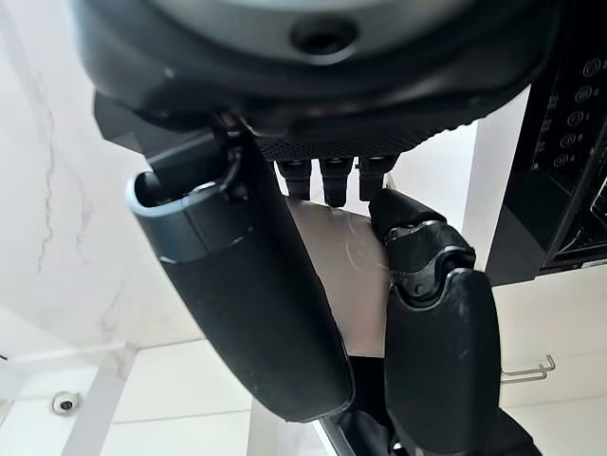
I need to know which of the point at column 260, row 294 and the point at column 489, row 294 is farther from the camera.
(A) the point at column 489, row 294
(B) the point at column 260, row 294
(A) the point at column 489, row 294

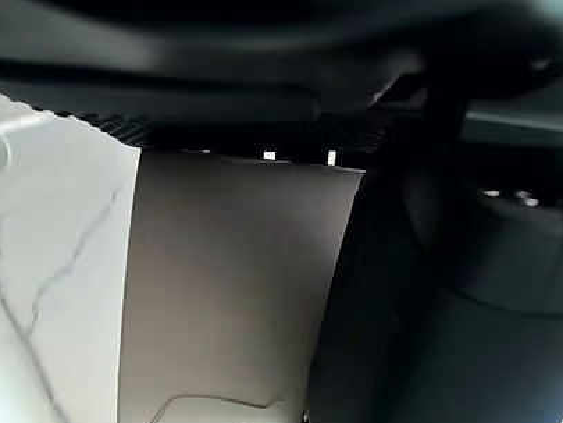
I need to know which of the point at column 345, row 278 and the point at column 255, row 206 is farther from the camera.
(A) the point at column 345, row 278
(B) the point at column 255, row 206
(B) the point at column 255, row 206

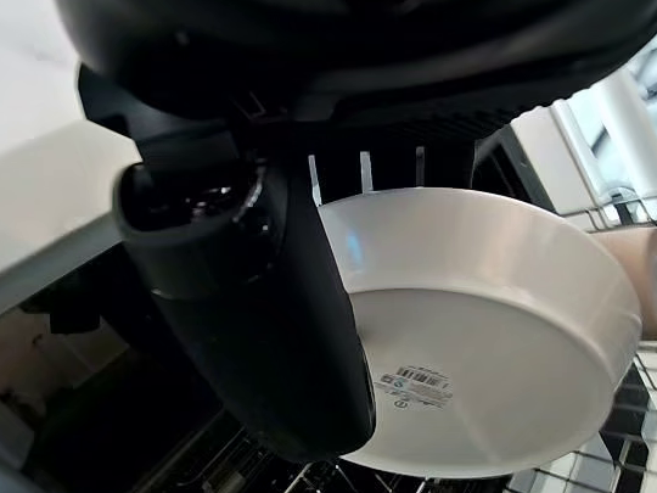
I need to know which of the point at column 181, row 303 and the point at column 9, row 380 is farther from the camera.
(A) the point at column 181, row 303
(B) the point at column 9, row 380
(B) the point at column 9, row 380

